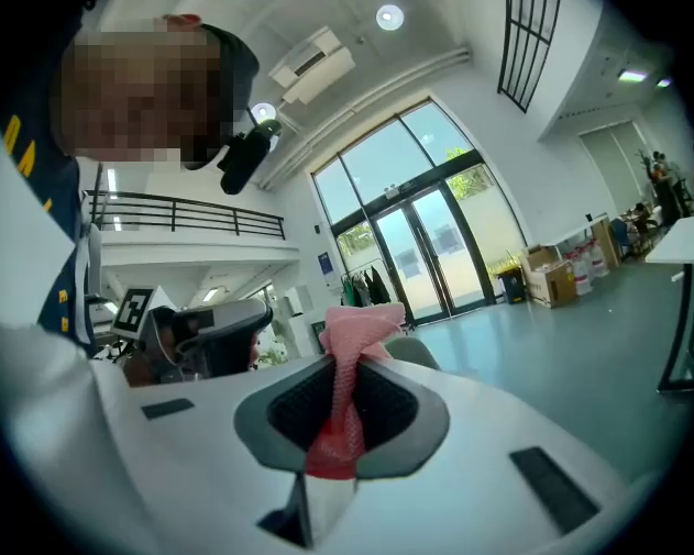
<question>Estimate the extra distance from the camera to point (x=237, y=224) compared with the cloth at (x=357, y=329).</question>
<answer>By about 3.06 m.</answer>
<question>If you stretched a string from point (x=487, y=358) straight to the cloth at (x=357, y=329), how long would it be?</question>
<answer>Estimated: 2.13 m.</answer>
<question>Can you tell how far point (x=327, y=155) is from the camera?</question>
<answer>Somewhere near 3.60 m.</answer>
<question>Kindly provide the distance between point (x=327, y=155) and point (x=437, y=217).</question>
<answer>Roughly 3.06 m.</answer>
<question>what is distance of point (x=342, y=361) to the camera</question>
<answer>Maybe 0.10 m.</answer>
